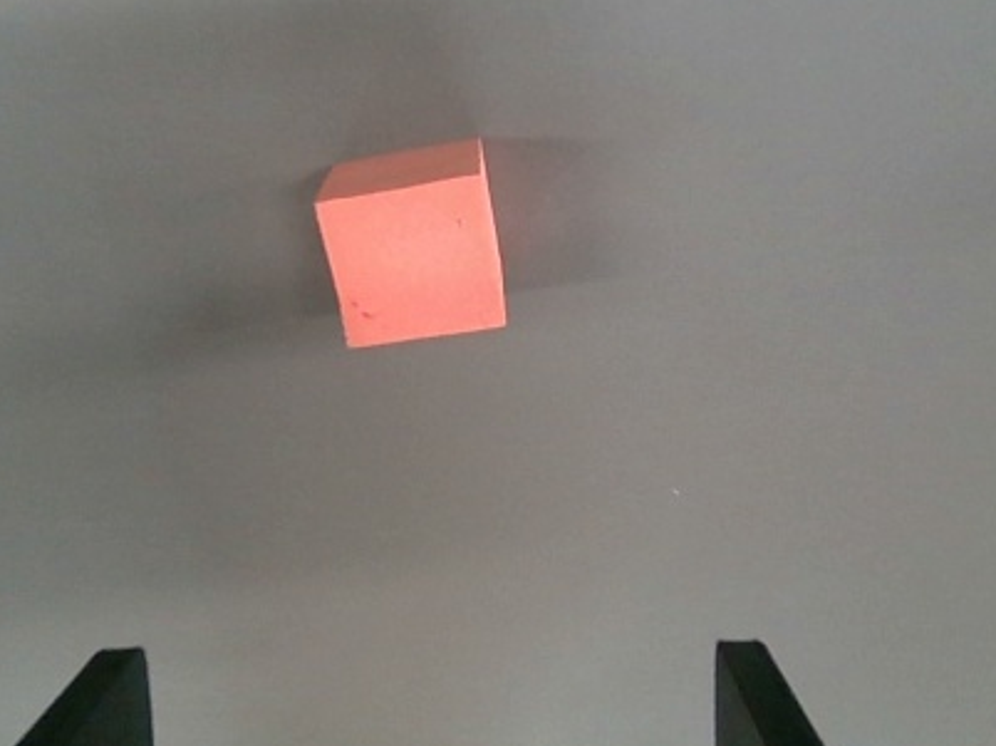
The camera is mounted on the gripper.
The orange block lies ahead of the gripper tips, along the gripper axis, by 19.7 centimetres.
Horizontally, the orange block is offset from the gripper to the left.
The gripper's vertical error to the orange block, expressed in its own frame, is 7.1 centimetres up.
